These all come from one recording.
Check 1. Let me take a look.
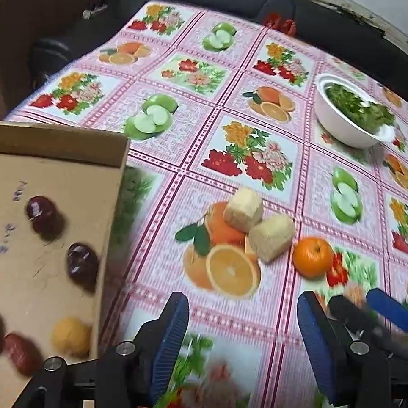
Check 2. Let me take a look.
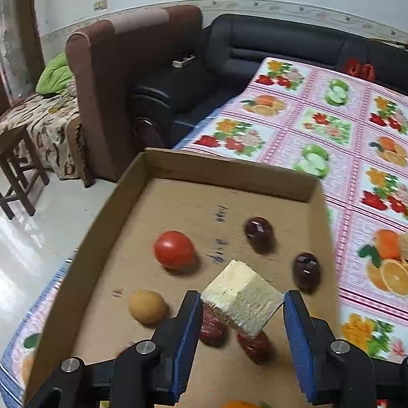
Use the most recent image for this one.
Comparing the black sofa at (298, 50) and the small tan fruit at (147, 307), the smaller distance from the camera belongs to the small tan fruit.
